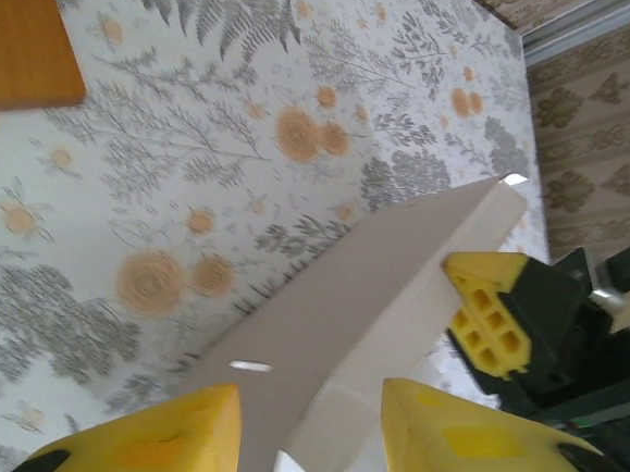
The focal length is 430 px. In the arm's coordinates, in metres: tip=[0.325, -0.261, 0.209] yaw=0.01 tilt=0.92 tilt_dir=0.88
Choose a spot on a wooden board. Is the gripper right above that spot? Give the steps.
Wooden board: pixel (13, 60)
Where the gripper would land: (91, 362)
Offset right in the image: about -0.055 m
Offset up in the image: about 0.155 m
Image right, in the arm's axes = (cos(yaw), sin(yaw)) = (cos(0.01), sin(0.01)) = (1.000, 0.010)
Image up, in the arm's axes = (-sin(yaw), cos(yaw)) = (-0.010, 1.000)
Move = offset right * image right + offset up * image up = -0.055 * (1.000, 0.010) + 0.155 * (-0.010, 1.000) = (-0.057, 0.154) m
Goal = tip + move = (0.325, -0.261) + (-0.057, 0.154) = (0.268, -0.107) m
Length of the move = sqrt((-0.057)^2 + 0.154^2) = 0.164 m
Lined up (within 0.02 m)? 0.164 >= 0.02, so no
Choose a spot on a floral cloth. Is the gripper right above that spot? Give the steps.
Floral cloth: pixel (130, 221)
Where the gripper would land: (91, 362)
Offset right in the image: about 0.015 m
Offset up in the image: about 0.084 m
Image right, in the arm's axes = (cos(yaw), sin(yaw)) = (cos(0.01), sin(0.01)) = (1.000, 0.010)
Image up, in the arm's axes = (-sin(yaw), cos(yaw)) = (-0.010, 1.000)
Move = offset right * image right + offset up * image up = 0.015 * (1.000, 0.010) + 0.084 * (-0.010, 1.000) = (0.014, 0.084) m
Goal = tip + move = (0.325, -0.261) + (0.014, 0.084) = (0.339, -0.177) m
Length of the move = sqrt(0.014^2 + 0.084^2) = 0.085 m
Lined up (within 0.02 m)? 0.085 >= 0.02, so no
